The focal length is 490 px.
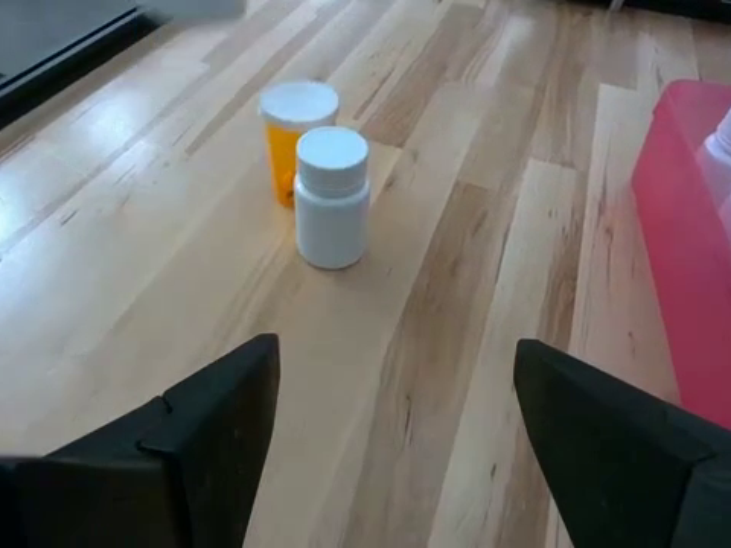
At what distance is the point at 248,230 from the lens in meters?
0.30

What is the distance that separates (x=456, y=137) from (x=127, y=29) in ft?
1.03

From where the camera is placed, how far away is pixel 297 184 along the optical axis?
251 mm

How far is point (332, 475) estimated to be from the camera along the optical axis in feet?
0.68

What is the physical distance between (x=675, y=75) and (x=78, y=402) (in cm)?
55.3

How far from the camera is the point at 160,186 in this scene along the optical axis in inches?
12.65

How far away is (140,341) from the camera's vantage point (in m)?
0.24

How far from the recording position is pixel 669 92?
12.21 inches

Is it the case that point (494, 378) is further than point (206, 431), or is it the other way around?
point (494, 378)

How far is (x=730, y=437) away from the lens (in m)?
0.07

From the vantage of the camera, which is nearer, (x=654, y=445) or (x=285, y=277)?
(x=654, y=445)

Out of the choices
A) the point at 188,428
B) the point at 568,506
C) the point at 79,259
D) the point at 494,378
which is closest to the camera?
the point at 188,428

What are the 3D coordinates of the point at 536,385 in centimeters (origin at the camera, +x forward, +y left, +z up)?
(9.6, -3.3, -2.2)

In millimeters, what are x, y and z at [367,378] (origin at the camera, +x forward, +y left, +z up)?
(239, -1, -51)

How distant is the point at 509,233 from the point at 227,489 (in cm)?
26.9

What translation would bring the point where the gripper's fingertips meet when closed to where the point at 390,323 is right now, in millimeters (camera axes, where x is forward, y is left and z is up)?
(152, -4, -6)

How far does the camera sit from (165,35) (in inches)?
18.14

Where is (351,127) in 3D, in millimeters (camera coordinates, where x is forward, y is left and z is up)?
(379, 11, 113)

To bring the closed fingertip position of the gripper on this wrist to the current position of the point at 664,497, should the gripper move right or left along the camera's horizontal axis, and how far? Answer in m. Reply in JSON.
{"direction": "right", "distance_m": 0.030}

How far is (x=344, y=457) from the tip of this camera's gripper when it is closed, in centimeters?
12.1

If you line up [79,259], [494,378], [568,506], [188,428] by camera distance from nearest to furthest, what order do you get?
[188,428] → [568,506] → [494,378] → [79,259]

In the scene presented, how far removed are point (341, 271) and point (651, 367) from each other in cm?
17.0

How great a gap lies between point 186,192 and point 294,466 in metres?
0.19

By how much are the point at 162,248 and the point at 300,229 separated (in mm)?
85

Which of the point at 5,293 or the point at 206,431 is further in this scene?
the point at 5,293

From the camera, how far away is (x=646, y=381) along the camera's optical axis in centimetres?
24.8

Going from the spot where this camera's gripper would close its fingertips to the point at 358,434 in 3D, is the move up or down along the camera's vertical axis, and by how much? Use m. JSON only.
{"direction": "down", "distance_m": 0.052}
